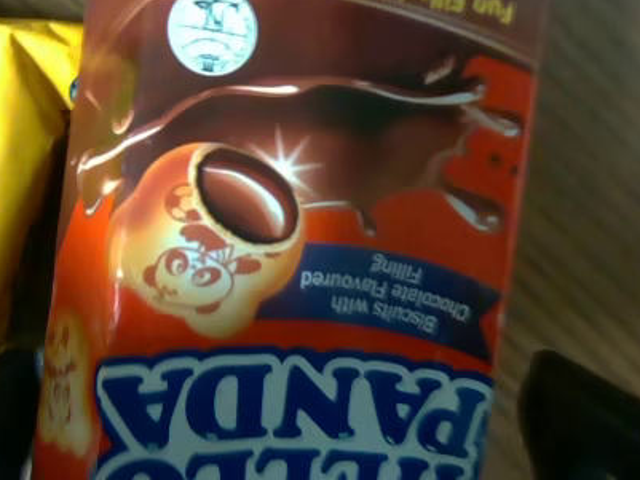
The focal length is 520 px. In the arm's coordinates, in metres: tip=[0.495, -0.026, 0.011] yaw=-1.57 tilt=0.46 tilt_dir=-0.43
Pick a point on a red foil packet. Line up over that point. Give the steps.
Red foil packet: at (304, 114)
Going straight down, the gripper lands at: (272, 377)
Offset right in the picture ≈ -0.001 m
Offset up in the picture ≈ 0.046 m
Picture right, in the arm's axes = (cos(yaw), sin(yaw)) = (cos(-1.57), sin(-1.57)) = (0.001, -1.000)
Picture up, in the arm's axes = (-sin(yaw), cos(yaw)) = (1.000, 0.001)
Move = offset right · picture right + offset up · picture up = -0.001 · (0.001, -1.000) + 0.046 · (1.000, 0.001) = (0.046, 0.001) m
New position = tip + move = (0.495, -0.026) + (0.046, 0.001) = (0.541, -0.025) m
Length of the move = √(0.046² + 0.001²) = 0.046 m
Lined up to begin with (within 0.02 m)? 0.046 ≥ 0.02, so no
